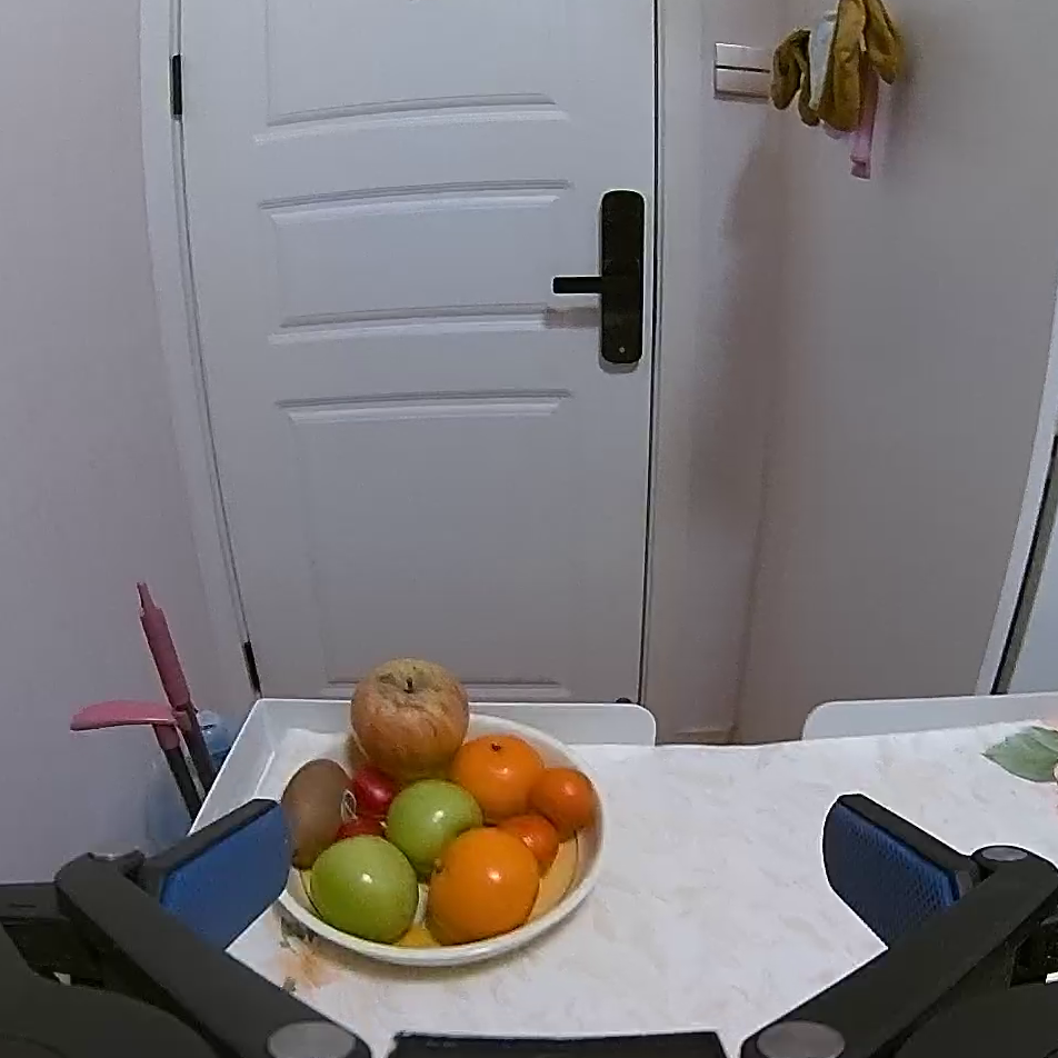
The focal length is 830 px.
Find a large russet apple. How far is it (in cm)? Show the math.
Location: (410, 716)
Opposite edges: (350, 722), (469, 722)
Span in pixels = 469 - 350 = 119 px
Real span: about 6.9 cm
Distance from the camera = focal length * real span / span in pixels = 830 * 6.9 / 119 = 48.1 cm
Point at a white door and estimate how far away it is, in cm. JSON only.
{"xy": [447, 382], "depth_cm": 129.2}
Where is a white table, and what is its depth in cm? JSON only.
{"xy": [714, 949], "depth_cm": 40.8}
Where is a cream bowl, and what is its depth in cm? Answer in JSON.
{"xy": [569, 899], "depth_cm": 40.0}
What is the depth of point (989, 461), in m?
0.592
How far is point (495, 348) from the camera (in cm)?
126.3
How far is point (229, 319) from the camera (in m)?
1.230
